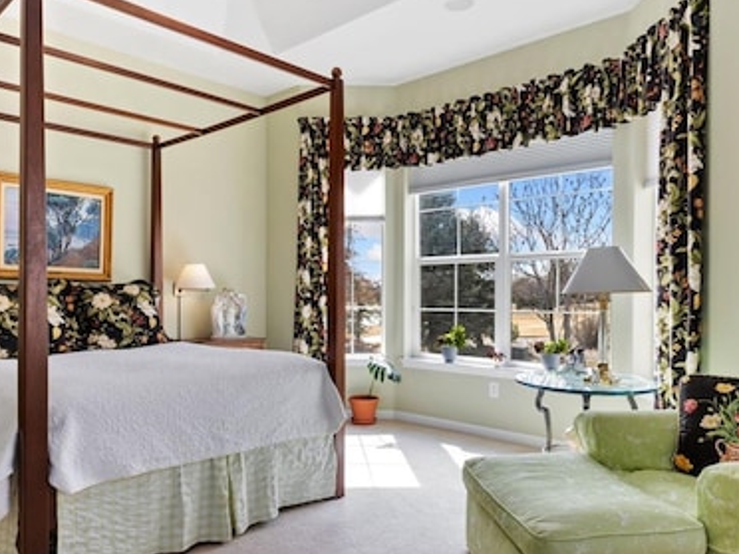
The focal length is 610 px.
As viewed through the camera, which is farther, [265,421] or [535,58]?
[535,58]

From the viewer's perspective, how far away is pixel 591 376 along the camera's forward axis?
346cm

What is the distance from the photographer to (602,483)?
226cm

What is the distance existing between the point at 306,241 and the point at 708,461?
3491 mm

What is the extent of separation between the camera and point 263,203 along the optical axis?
5652 millimetres

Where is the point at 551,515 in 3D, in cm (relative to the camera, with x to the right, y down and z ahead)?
(58, 77, 198)

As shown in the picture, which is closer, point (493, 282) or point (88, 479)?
point (88, 479)

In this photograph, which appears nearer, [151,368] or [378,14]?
[151,368]

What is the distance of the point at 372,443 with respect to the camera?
4488mm

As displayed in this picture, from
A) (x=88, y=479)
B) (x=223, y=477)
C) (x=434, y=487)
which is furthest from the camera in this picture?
(x=434, y=487)

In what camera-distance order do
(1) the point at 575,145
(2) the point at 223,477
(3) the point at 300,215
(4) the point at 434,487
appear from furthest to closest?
(3) the point at 300,215 → (1) the point at 575,145 → (4) the point at 434,487 → (2) the point at 223,477

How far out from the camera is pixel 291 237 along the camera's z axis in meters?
5.49

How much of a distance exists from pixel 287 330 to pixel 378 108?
2.13 m

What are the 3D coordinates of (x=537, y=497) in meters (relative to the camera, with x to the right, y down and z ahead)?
(0.58, 0.77, 2.13)

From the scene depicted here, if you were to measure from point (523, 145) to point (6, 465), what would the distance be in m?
3.75

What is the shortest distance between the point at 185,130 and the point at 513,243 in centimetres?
266

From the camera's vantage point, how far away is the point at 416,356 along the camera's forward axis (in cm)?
527

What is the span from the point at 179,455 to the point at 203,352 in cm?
112

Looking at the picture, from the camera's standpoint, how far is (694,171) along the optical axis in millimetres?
3257

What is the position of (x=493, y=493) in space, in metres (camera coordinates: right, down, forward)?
(0.46, 0.80, 2.25)

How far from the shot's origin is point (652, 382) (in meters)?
3.57

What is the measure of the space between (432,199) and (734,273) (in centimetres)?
257

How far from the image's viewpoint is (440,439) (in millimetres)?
4603
